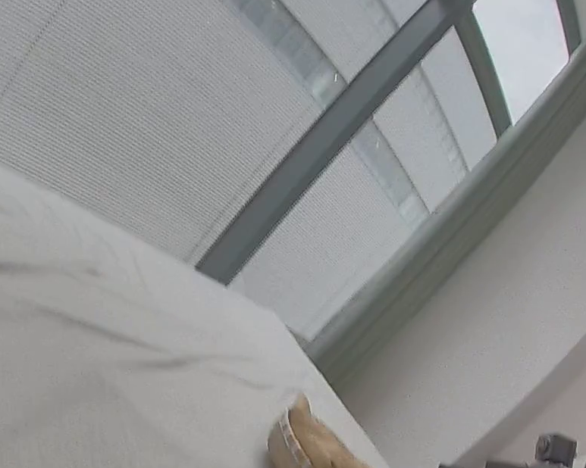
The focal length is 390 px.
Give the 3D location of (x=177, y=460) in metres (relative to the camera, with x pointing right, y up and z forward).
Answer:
(-0.150, -0.295, 0.443)

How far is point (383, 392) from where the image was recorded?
202.2 centimetres

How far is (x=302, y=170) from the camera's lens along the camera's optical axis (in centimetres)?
158.4

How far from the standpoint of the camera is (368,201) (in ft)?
5.99

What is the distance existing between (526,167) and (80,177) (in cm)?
218.4

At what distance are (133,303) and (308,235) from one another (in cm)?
104.6

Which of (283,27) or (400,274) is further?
(400,274)

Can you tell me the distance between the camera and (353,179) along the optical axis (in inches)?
68.23

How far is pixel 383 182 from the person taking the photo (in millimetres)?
1824

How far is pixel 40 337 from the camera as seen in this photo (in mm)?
455

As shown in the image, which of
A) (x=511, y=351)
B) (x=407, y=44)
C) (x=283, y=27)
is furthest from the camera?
(x=511, y=351)

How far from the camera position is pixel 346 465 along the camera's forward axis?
0.56m

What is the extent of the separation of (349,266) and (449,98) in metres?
0.91

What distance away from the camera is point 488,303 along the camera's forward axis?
2027mm

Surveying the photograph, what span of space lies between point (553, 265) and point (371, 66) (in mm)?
1338

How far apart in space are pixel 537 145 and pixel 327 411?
1916mm

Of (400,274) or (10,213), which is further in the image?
(400,274)

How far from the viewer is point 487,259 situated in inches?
84.64

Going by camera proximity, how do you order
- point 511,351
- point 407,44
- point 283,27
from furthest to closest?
point 511,351
point 407,44
point 283,27

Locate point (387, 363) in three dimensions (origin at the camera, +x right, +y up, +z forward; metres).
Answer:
(0.538, -0.683, 2.101)

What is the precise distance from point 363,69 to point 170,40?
0.78 metres

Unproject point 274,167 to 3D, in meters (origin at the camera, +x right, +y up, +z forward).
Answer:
(-0.069, 0.268, 1.642)
